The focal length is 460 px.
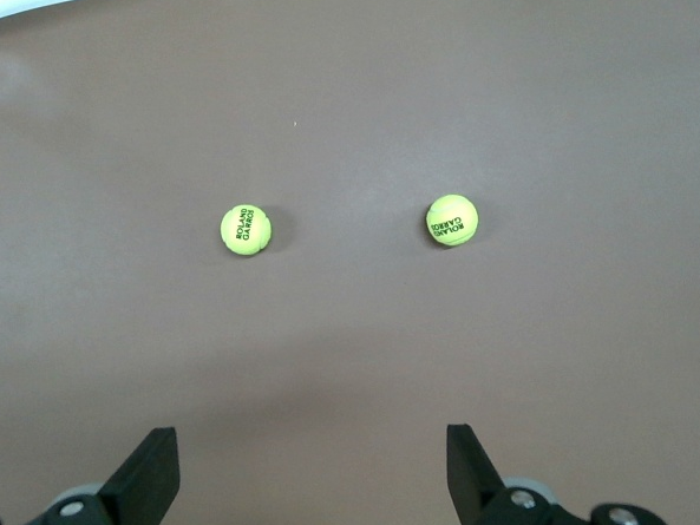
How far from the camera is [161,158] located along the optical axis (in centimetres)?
66.3

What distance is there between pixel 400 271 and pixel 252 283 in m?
0.217

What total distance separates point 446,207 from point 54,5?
2.092ft

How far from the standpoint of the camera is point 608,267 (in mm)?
662

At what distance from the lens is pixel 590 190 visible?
2.164 feet

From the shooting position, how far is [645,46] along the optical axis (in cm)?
65.4

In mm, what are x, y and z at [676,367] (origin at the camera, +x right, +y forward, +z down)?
(476, 664, 153)

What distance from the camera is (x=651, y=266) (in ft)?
2.169

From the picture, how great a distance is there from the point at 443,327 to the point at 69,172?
59.5 centimetres

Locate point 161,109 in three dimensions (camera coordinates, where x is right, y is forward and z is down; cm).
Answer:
(-27.6, 66.1, -22.4)

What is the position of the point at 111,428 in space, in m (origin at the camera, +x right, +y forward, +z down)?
(-0.356, 0.669, 0.249)

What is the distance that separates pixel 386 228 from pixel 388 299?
0.103m

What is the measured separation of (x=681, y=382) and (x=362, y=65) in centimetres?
65.3

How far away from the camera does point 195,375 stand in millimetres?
668

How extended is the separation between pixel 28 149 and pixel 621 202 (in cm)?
86.9

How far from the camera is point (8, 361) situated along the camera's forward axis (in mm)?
668

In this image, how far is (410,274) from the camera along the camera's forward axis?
66.4 cm

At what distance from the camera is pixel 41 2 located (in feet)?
2.144
